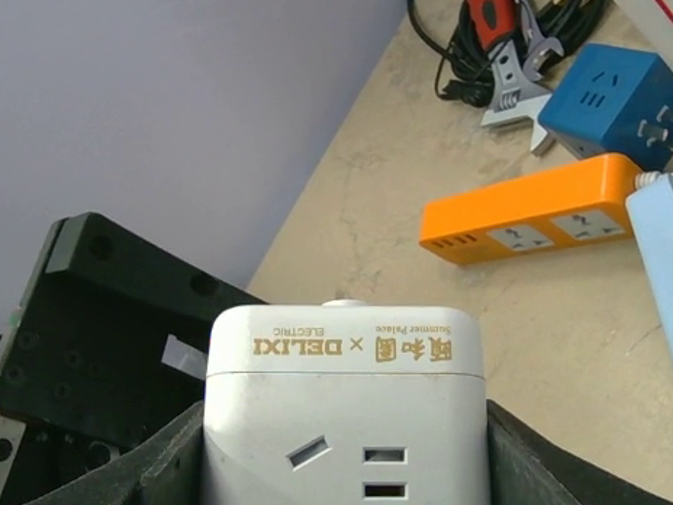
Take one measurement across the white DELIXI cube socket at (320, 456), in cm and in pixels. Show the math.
True size: about 5.1 cm
Endpoints: (205, 456), (486, 456)
Apparent size = 486 - 205 = 281 px
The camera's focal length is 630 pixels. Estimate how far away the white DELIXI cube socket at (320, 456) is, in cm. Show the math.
Depth = focal length * true size / apparent size = 630 * 5.1 / 281 = 11.4 cm
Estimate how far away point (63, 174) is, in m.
0.645
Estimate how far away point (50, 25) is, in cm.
59.4
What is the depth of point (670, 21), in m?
0.270
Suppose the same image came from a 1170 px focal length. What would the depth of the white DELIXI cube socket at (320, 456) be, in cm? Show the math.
Depth = focal length * true size / apparent size = 1170 * 5.1 / 281 = 21.2 cm
